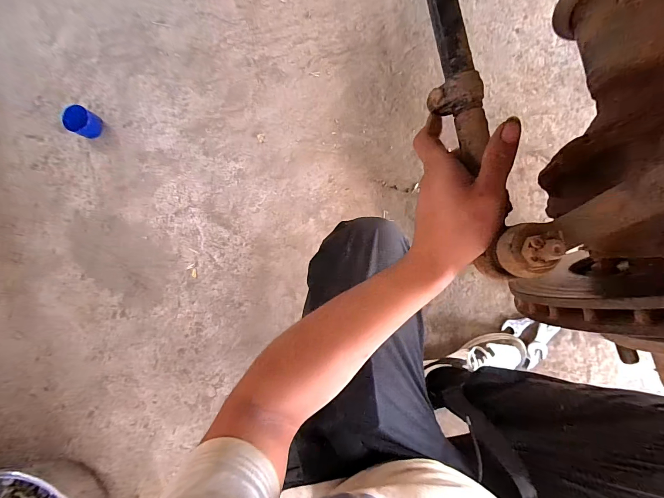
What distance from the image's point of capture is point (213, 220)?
2.506 ft

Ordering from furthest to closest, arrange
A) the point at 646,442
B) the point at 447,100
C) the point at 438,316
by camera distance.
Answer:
the point at 438,316, the point at 646,442, the point at 447,100

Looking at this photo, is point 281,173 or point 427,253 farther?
point 281,173

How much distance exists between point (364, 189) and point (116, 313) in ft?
2.248

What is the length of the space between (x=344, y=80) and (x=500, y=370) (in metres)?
0.699

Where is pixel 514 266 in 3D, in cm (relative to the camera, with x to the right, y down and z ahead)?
(13.1, 1.2, 22.6)

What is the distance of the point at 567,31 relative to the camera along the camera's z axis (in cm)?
30.3

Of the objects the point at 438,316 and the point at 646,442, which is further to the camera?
the point at 438,316

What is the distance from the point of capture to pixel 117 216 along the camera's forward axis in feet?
2.470

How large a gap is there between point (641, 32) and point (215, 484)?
0.471 meters

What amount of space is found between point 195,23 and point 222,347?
80.3cm

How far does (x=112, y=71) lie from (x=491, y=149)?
0.944 meters

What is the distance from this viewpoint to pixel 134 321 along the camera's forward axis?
0.777 m

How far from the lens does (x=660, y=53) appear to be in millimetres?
238

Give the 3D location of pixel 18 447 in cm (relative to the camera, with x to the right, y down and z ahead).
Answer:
(-80.0, 50.7, 80.6)

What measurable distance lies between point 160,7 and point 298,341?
93.8cm

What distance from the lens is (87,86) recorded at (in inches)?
30.83

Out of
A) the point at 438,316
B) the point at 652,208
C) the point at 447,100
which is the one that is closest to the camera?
the point at 652,208

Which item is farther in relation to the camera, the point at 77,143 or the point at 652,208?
the point at 77,143

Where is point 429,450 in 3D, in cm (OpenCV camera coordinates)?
(12.6, 25.8, 40.3)

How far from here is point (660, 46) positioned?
0.237 meters

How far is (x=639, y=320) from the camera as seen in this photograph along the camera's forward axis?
19.3cm

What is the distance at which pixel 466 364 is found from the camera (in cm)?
64.0
